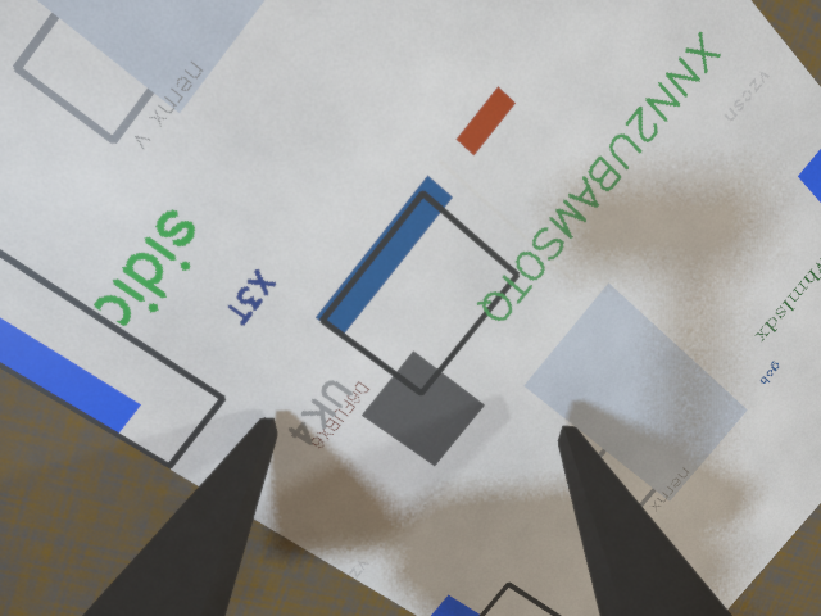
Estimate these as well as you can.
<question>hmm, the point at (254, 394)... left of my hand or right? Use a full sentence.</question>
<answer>Compared with the jaws, the point at (254, 394) is off to the left.</answer>
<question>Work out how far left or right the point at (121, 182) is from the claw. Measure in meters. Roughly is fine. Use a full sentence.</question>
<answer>Measured sideways from the fingers, the position of the point at (121, 182) is 0.08 m left.</answer>
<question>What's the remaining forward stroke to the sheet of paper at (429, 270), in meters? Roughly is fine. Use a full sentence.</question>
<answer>The fingertips would come level with the sheet of paper after a forward move of 0.03 m.</answer>
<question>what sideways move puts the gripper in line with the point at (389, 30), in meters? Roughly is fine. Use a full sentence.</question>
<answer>The off-center distance of the point at (389, 30) from the gripper centerline is 0.01 m left.</answer>
